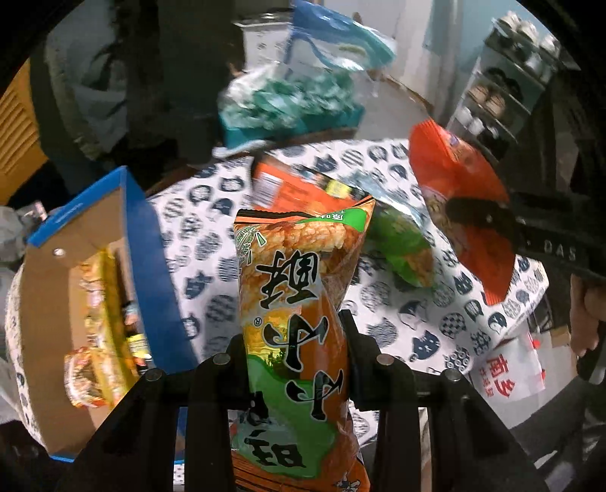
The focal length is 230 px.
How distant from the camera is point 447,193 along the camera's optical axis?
149 mm

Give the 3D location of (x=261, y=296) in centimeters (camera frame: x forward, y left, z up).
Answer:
(8.7, 1.5, -1.6)

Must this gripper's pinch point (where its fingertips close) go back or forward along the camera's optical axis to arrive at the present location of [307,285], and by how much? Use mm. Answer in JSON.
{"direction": "back", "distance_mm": 44}

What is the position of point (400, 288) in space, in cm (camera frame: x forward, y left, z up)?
(28.5, -13.1, -4.5)

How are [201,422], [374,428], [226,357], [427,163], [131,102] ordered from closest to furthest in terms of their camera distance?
[201,422] → [226,357] → [427,163] → [374,428] → [131,102]

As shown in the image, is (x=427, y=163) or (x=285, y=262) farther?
(x=427, y=163)

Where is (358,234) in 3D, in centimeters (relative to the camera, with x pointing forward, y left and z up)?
(10.5, -2.6, 0.9)

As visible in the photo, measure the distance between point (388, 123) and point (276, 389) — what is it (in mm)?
1384

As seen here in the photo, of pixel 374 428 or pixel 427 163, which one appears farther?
pixel 374 428

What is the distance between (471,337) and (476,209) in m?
0.20

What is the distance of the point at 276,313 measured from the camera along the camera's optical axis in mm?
81

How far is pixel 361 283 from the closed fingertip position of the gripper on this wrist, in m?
0.17

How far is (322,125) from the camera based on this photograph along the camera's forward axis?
1.556ft

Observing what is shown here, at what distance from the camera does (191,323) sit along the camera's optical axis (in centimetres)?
24.4

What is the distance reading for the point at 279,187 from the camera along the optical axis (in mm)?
227

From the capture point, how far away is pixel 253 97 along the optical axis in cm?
39.0

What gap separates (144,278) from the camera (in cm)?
17.4

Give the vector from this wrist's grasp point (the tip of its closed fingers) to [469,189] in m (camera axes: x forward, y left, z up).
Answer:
(0.002, -0.123, 0.082)

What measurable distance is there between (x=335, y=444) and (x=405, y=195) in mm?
381

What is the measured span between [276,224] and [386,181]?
0.32m

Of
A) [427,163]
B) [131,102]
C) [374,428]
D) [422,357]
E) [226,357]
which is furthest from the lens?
[131,102]

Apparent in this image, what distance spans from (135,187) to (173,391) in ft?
0.85

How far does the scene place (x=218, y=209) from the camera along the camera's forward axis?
29.9 cm

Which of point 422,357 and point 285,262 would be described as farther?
point 422,357

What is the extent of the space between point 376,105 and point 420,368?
148.2 cm

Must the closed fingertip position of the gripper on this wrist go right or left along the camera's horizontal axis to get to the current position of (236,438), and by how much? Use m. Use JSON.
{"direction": "left", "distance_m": 0.023}

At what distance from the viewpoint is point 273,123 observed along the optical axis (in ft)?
1.28
